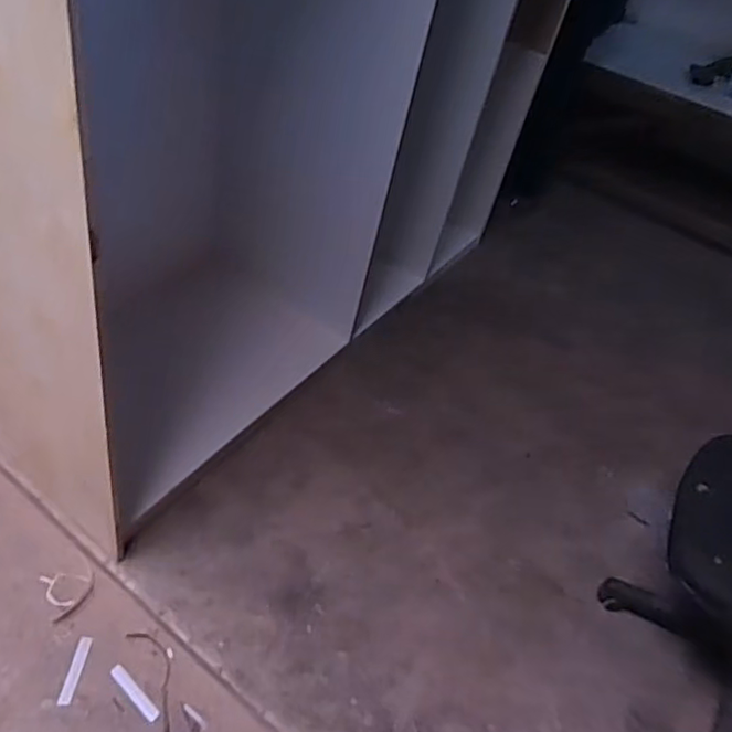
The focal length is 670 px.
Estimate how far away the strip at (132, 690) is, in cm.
136.9
